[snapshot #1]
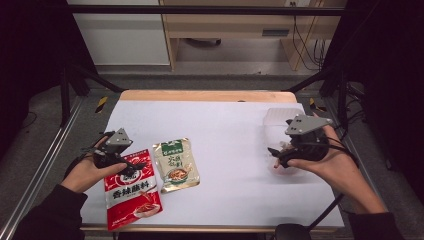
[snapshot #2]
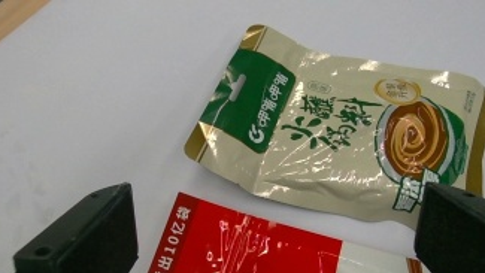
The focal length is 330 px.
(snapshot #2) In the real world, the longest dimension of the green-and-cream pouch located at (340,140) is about 176 mm.
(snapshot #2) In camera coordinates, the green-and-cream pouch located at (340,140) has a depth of 207 mm.
